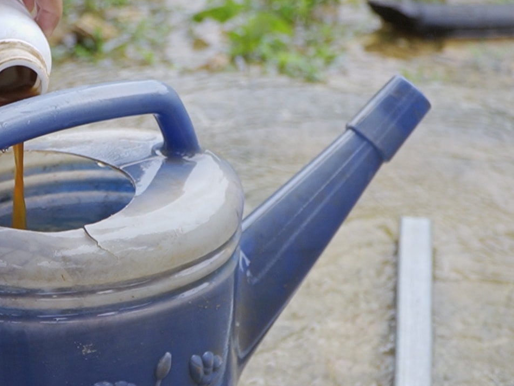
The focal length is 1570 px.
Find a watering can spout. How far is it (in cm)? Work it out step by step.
Position in the image: (316, 209)
Edge pixels: (237, 354), (407, 82)
Span in the image = √((407 − 237)² + (354 − 82)²) = 321 px
True span ≈ 19.8 cm
Depth = focal length × true span ÷ span in the image = 1570 × 19.8 ÷ 321 = 96.8 cm
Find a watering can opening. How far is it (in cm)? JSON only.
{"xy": [42, 190], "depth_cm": 91.8}
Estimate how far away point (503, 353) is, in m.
1.19
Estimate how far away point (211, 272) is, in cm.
84.9
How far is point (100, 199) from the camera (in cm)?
91.8
